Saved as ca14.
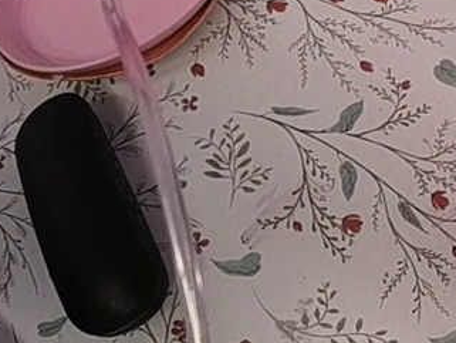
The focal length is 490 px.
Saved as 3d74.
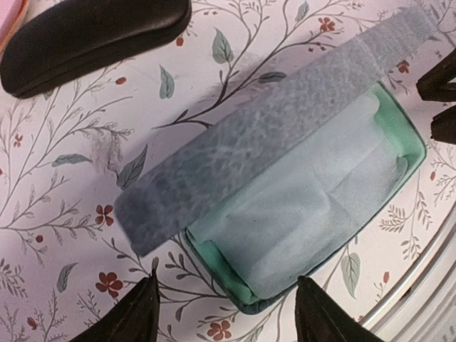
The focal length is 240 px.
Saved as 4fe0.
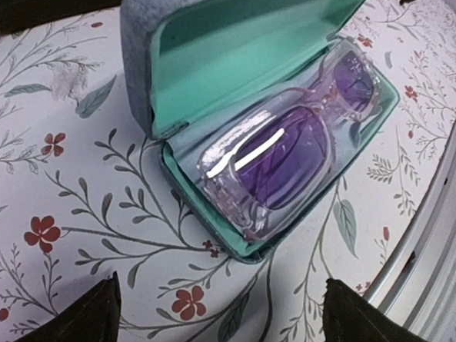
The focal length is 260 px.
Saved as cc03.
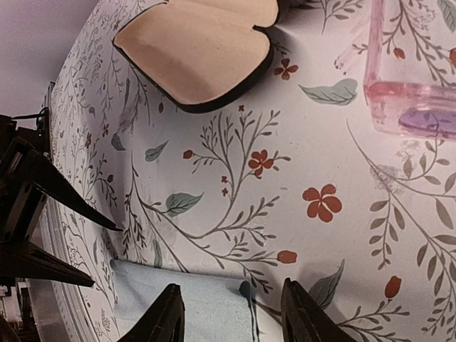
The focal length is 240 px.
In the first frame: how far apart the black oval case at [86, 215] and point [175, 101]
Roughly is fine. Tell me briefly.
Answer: They're about 100 mm apart.
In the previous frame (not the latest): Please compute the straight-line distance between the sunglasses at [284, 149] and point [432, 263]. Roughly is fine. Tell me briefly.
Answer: Best guess: 147 mm.
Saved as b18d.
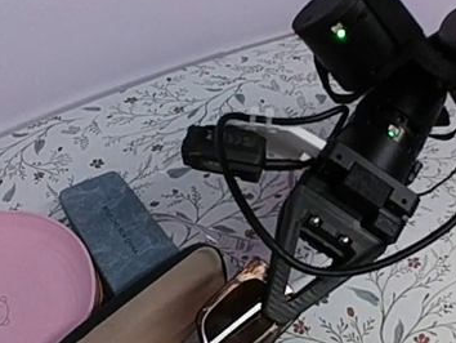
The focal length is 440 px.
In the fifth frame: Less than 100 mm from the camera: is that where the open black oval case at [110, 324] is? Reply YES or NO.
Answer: NO.
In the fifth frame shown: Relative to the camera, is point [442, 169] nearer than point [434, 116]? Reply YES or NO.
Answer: NO.
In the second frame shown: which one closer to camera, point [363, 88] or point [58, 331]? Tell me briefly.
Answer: That would be point [363, 88].
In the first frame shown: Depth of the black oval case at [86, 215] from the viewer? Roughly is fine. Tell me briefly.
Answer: Approximately 258 mm.
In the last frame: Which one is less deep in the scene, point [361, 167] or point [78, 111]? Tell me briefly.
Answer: Point [361, 167], it seems.
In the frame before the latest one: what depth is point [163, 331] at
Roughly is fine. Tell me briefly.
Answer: I'd estimate 66 mm.
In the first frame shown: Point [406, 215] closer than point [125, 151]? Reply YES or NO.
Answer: YES.
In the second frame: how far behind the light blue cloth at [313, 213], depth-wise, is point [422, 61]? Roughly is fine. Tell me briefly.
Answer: Point [422, 61] sits 22 mm further back.
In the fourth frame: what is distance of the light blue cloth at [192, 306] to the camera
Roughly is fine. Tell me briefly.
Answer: Roughly 129 mm from the viewpoint.
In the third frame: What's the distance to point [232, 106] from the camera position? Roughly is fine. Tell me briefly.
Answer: About 113 mm.
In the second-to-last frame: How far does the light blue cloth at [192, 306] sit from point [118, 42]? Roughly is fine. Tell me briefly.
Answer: That's roughly 204 mm.
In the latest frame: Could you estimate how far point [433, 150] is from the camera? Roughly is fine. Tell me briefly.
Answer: Point [433, 150] sits about 531 mm away.
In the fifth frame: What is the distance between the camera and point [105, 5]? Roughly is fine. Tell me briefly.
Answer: Around 585 mm.
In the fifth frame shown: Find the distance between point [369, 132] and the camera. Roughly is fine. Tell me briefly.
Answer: Roughly 272 mm from the viewpoint.
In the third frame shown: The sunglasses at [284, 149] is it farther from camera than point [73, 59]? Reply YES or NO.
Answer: NO.
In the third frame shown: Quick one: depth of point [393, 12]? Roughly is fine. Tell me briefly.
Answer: Depth: 240 mm.
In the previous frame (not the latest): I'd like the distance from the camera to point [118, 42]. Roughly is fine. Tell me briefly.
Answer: The depth is 169 mm.
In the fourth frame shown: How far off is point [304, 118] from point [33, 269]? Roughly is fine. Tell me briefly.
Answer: It's about 197 mm.
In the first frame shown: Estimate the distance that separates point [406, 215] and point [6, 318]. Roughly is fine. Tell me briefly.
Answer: About 254 mm.
